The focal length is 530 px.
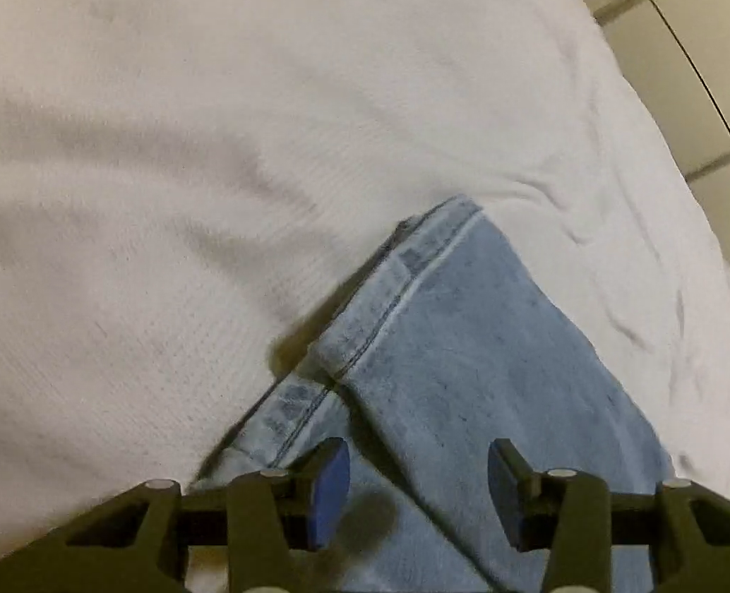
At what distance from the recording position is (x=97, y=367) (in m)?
0.123

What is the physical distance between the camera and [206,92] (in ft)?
0.586

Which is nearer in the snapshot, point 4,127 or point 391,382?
point 4,127

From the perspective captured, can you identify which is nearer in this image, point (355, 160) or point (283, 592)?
point (283, 592)

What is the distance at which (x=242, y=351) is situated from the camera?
15.4 centimetres

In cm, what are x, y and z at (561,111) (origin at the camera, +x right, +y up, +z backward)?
(20.4, 20.0, -50.6)

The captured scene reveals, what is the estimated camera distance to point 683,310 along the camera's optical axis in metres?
0.618

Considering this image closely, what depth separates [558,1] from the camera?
0.725 metres

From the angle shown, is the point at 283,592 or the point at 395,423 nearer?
the point at 283,592

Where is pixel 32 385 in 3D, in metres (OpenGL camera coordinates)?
(-0.083, -0.020, -0.110)

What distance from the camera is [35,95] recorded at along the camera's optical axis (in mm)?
130

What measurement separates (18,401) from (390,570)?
0.392ft

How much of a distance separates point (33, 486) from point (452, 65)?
36.7 cm

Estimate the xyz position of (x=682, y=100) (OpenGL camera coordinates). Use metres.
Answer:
(1.329, 0.867, -1.833)

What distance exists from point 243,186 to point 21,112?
0.082 metres

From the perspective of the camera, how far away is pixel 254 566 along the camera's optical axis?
0.068m

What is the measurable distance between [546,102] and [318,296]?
0.411m

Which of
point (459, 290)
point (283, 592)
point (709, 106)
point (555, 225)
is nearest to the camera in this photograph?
point (283, 592)

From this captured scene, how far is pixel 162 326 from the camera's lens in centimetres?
14.0

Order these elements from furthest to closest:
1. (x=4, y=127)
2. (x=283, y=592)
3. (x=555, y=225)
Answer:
(x=555, y=225), (x=4, y=127), (x=283, y=592)

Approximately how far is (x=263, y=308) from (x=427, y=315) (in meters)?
0.067

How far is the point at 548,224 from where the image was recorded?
0.370m
